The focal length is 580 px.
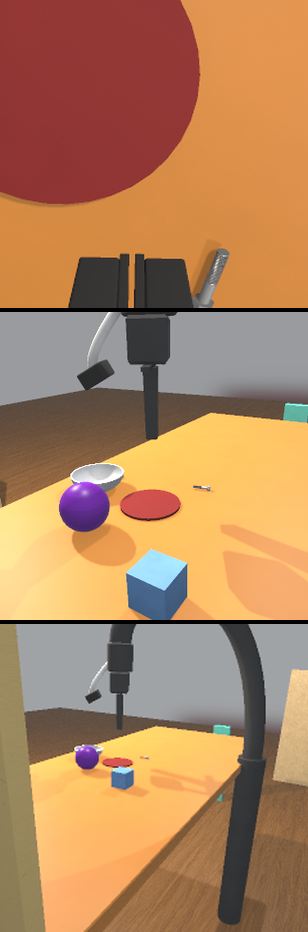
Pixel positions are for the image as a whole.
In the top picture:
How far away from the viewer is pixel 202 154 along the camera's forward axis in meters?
0.206

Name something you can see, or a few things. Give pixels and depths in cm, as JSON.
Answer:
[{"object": "bolt", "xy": [211, 283], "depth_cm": 22.5}, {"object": "coaster", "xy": [53, 73], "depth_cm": 18.6}]

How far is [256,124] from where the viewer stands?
202 mm

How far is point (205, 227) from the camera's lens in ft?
0.724

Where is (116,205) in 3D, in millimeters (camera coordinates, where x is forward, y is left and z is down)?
(214, 14, 19)

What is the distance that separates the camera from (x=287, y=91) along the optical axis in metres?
0.197

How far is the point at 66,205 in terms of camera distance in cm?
21.4

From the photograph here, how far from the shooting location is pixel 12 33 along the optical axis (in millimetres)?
180

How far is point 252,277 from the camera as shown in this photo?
0.233 metres

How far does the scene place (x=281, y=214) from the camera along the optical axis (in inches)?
8.64

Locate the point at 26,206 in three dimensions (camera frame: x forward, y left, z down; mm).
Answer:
(213, 47, 19)
